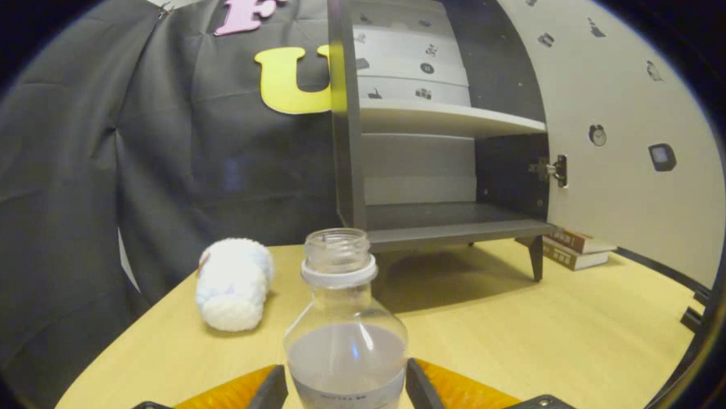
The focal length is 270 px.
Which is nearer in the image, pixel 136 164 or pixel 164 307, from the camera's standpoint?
pixel 164 307

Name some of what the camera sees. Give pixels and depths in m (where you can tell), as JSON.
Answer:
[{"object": "white fluffy rolled towel", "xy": [233, 283], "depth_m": 0.303}, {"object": "light wooden bench", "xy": [559, 332]}, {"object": "white shelf", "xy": [437, 120], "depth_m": 0.390}]

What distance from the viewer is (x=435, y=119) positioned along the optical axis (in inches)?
15.06

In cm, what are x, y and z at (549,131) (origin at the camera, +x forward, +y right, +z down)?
(35.7, 32.9, -16.0)

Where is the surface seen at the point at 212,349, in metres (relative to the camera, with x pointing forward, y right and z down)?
(0.251, -0.201, 0.212)

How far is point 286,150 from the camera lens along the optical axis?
708 mm

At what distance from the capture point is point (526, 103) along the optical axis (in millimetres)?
422

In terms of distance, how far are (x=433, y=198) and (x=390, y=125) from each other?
0.821 feet

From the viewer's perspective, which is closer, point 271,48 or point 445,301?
point 445,301

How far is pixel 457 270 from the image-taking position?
0.507 meters

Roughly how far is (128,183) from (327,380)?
0.904 m

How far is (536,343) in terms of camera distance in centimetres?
24.7

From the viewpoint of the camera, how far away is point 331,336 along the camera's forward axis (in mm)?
95

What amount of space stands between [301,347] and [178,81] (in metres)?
0.950

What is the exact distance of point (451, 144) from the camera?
23.83 inches

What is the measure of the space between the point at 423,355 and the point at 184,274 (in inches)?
30.29

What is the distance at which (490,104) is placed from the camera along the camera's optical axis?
54.7 centimetres

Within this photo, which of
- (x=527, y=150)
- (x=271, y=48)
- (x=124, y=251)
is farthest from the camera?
(x=271, y=48)
